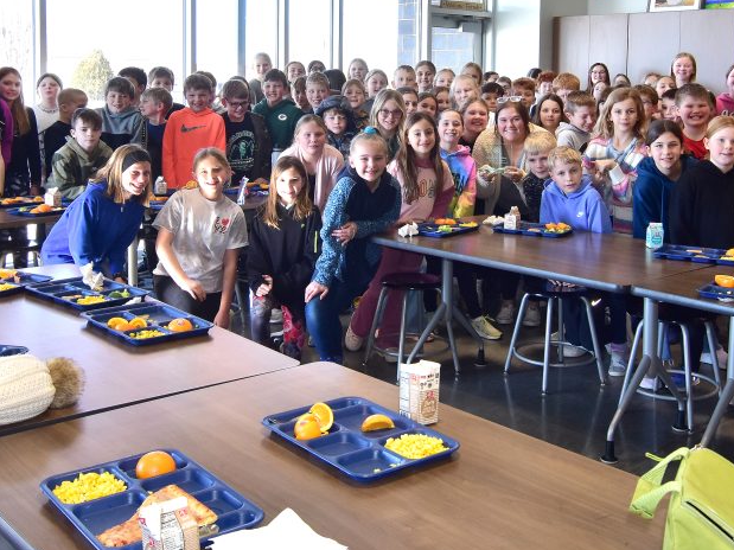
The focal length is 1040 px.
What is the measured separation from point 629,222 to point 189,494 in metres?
3.96

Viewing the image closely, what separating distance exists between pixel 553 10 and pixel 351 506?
10446 millimetres

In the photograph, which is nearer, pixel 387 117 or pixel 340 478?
pixel 340 478

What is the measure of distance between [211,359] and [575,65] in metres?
9.34

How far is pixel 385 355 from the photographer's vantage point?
549 cm

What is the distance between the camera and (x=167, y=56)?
940 cm

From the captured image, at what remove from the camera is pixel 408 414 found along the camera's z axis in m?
2.31

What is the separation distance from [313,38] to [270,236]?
5.96m

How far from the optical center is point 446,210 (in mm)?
5639

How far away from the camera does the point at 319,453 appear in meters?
2.08

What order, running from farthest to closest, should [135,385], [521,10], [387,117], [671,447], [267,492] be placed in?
[521,10] > [387,117] > [671,447] > [135,385] > [267,492]

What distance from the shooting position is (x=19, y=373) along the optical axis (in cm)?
229

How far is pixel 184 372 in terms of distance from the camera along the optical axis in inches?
106

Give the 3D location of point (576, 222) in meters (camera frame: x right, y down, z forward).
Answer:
(1.05, -0.26, 5.17)

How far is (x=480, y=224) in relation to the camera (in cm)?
524

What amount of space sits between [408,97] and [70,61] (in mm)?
3335

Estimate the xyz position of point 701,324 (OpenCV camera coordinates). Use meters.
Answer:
(1.45, 0.21, 4.49)

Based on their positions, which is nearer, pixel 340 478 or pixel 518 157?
pixel 340 478

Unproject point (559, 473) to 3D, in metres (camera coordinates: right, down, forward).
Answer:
(0.37, 0.39, 2.01)

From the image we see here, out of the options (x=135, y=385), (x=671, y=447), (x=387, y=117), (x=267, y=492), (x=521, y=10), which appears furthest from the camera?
(x=521, y=10)

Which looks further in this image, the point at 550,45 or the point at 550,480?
the point at 550,45

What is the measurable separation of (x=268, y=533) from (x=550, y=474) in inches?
23.1

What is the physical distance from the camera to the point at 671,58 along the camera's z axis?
412 inches
